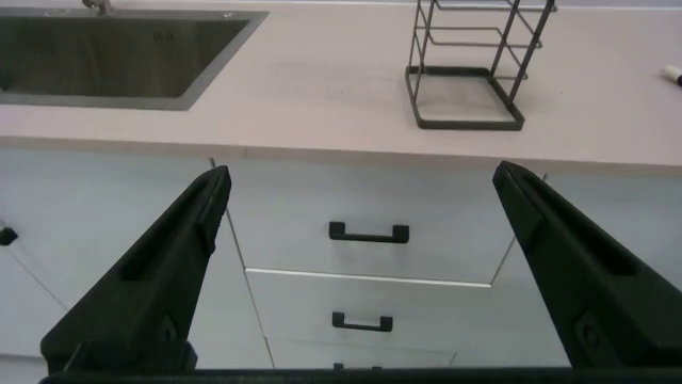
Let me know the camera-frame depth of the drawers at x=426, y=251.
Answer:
455 mm
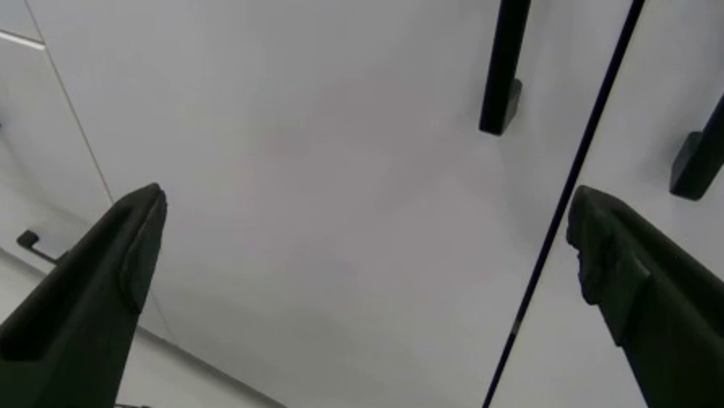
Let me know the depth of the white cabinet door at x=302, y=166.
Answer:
336 mm
